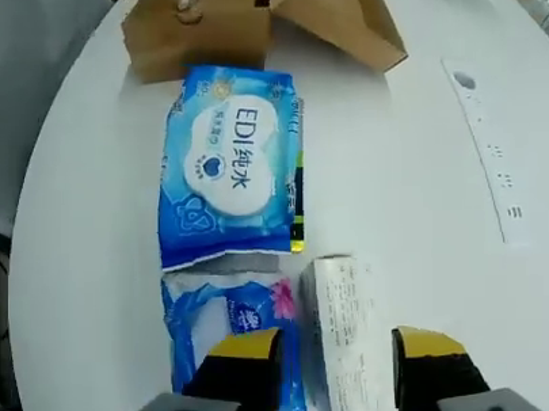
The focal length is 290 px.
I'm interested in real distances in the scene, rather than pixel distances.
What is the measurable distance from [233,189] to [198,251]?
54 mm

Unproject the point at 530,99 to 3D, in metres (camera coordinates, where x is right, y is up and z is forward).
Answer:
(0.443, 0.197, 0.328)

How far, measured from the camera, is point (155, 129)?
0.276 metres

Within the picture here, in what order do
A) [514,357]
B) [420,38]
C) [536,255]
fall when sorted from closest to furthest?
1. [514,357]
2. [536,255]
3. [420,38]

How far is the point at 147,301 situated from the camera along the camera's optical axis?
0.216 m

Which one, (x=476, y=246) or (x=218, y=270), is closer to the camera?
(x=218, y=270)

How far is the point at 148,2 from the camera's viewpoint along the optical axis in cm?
25.7

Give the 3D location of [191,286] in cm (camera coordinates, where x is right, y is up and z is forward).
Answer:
(-5.7, -5.3, 18.1)

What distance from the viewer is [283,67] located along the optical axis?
310 millimetres

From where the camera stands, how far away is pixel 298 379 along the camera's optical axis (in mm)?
162

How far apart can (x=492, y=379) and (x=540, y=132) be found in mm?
390

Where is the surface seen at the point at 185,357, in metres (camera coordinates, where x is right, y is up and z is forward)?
(-0.058, -0.089, 0.149)

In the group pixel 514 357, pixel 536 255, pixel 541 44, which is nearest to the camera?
pixel 514 357

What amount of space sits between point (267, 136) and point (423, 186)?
0.528 ft

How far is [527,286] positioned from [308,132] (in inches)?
11.88

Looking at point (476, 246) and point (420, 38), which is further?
point (420, 38)

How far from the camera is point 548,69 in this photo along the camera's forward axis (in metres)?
0.387

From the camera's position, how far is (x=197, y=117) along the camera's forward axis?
23.8cm

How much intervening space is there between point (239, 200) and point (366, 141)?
0.482 ft

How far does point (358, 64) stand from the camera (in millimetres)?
317

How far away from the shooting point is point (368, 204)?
0.818ft

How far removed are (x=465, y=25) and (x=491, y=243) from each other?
47.0 cm
